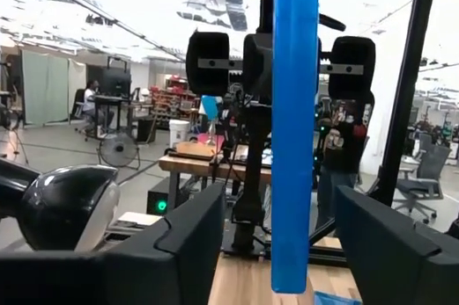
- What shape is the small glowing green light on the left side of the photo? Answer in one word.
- Round
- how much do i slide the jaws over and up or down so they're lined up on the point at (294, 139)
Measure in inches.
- Right 0.1 in and up 1.1 in
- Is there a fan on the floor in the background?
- Yes, there is a round fan on the floor in the background.
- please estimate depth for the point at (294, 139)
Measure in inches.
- 3.6 in
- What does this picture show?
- A long blue object stands upright between dark gripper jaws, with a cluttered workshop-like room full of equipment, desks and chairs behind it.
